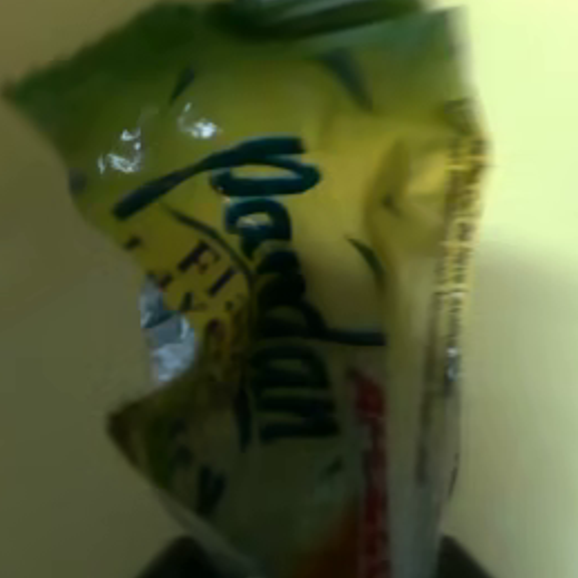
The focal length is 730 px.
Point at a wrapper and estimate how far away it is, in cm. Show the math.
Location: (259, 119)
Edge pixels: (114, 413), (463, 305)
Apparent size = sqrt((463 - 114)^2 + (413 - 305)^2) = 365 px
Actual size: about 5.0 cm
Depth = focal length * actual size / apparent size = 730 * 5.0 / 365 = 10.0 cm
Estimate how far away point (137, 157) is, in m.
0.10
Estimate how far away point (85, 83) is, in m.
0.09
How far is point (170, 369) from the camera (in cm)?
9.8
